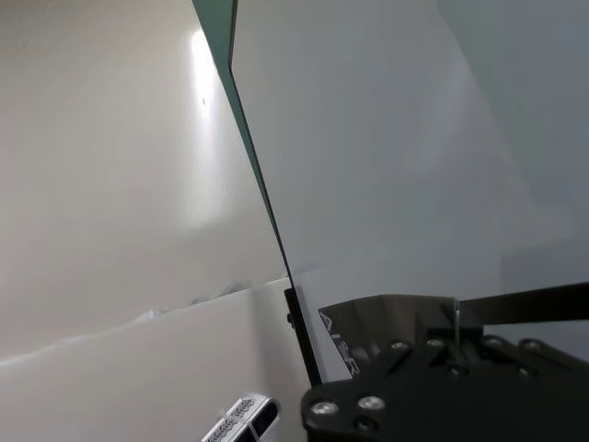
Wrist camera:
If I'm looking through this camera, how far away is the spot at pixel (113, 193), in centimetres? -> 137.9
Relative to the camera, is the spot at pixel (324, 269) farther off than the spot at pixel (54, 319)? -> no
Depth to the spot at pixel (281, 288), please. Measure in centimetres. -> 114.7
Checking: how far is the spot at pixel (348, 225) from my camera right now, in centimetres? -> 55.1
